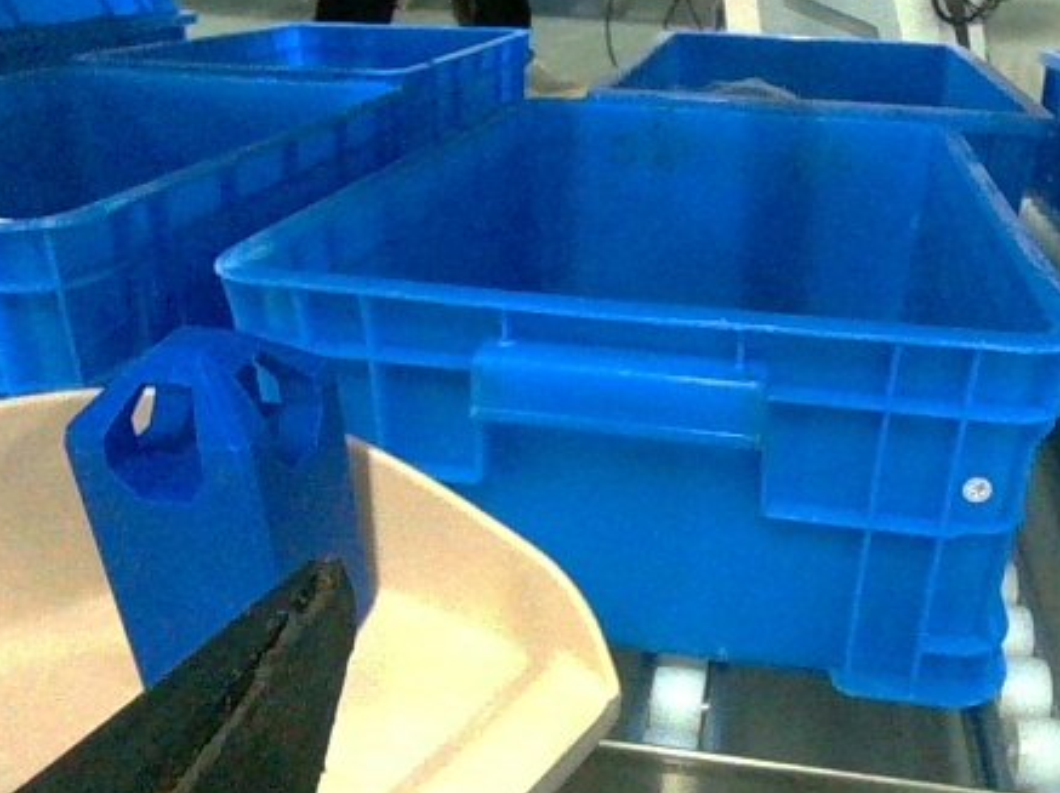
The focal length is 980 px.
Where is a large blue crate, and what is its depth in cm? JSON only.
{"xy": [743, 355], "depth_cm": 33.1}
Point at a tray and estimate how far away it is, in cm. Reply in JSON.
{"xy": [479, 697], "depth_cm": 24.7}
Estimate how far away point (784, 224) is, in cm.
75.1
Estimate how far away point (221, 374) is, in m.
0.212
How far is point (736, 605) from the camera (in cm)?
39.2
